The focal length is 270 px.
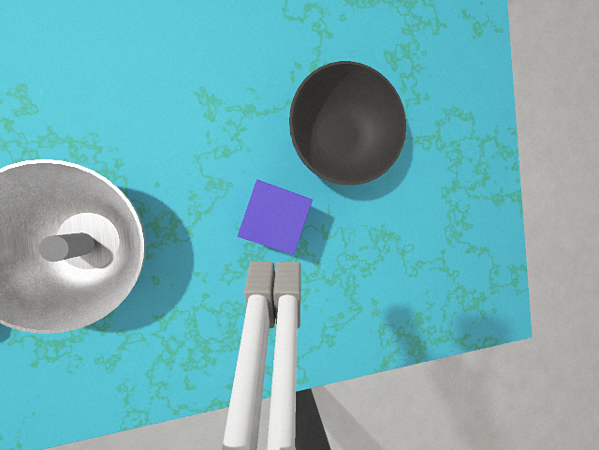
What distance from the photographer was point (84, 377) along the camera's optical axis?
1.055ft

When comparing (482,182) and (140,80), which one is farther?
(482,182)

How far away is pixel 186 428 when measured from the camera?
1.025m

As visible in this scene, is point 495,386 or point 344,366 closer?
point 344,366

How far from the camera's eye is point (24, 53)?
0.982 ft

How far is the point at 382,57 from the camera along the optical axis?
366 millimetres

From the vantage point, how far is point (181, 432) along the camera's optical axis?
40.23 inches

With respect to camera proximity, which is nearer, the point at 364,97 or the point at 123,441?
the point at 364,97

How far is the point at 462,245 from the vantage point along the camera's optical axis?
39.6 cm

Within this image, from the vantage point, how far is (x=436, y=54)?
14.89 inches

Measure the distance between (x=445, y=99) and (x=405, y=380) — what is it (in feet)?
3.832

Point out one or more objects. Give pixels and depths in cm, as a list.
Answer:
- cube (274,217): 28.8 cm
- cylinder (65,247): 27.0 cm
- bowl (347,123): 35.7 cm

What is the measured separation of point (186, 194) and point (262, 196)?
10.9cm

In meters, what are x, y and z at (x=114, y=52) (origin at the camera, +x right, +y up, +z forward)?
(-0.211, 0.196, 0.314)

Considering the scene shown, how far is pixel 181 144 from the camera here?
0.329 meters

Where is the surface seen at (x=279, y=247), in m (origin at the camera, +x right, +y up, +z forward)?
(-0.021, -0.024, 0.290)

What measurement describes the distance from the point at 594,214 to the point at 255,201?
1.756 meters

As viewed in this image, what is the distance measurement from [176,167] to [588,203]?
1777mm
